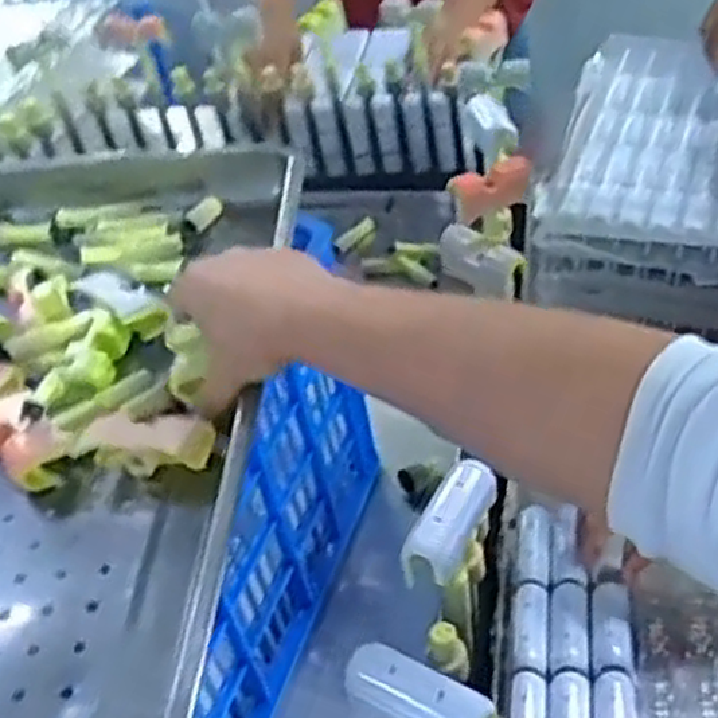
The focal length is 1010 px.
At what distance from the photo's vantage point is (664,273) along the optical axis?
941 mm

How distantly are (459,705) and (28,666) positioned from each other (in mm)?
221

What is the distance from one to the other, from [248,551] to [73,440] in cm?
17.1

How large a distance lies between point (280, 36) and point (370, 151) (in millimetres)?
247

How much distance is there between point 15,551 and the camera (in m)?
0.607

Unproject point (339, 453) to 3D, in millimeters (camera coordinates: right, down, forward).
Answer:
(-15, 84, 903)

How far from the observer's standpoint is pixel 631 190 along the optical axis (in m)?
1.003

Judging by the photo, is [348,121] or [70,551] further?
[348,121]

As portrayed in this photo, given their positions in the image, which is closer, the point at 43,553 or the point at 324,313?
the point at 324,313

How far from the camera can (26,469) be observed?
0.648 metres

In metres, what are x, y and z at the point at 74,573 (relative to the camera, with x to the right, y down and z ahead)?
(-0.153, 0.118, 0.582)

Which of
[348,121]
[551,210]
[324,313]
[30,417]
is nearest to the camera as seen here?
[324,313]

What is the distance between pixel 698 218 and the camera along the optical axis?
921 millimetres

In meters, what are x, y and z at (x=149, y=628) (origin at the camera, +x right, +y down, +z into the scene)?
(-0.106, 0.140, 0.543)

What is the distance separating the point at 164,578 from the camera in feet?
1.868

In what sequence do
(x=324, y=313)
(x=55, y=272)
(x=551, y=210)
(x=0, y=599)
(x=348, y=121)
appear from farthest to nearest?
(x=348, y=121) > (x=551, y=210) > (x=55, y=272) > (x=0, y=599) > (x=324, y=313)

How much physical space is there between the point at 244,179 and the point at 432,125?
48.7 cm

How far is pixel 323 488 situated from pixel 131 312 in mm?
235

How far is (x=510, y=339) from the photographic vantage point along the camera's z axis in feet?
1.405

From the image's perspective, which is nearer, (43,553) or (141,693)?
(141,693)

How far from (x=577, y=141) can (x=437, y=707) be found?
75.4 cm

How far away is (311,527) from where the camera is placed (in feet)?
2.828

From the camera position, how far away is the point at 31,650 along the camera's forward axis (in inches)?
21.57
